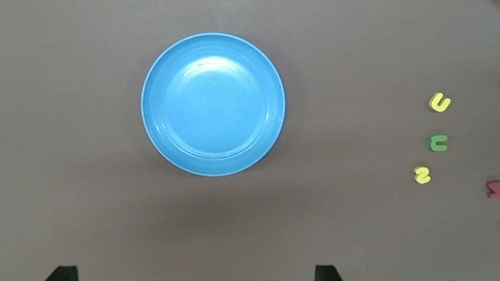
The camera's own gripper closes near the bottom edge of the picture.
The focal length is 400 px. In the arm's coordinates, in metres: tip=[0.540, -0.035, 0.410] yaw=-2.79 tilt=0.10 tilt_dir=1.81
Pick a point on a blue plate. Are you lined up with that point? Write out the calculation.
Blue plate: pixel (212, 104)
Where the gripper would land: (219, 114)
Error right in the image ≈ -0.009 m
Error up in the image ≈ 0.014 m
Image right, in the arm's axes = (cos(yaw), sin(yaw)) = (cos(-2.79), sin(-2.79)) = (-0.939, -0.344)
Image up, in the arm's axes = (-sin(yaw), cos(yaw)) = (0.344, -0.939)
Move = error right × image right + error up × image up = -0.009 × (-0.939, -0.344) + 0.014 × (0.344, -0.939) = (0.013, -0.010) m
Target = tip + move = (0.540, -0.035) + (0.013, -0.010) = (0.553, -0.045) m
Length of the move = √(0.013² + (-0.010)²) = 0.016 m
Lined up (within 0.02 m)? 0.016 < 0.02, so yes
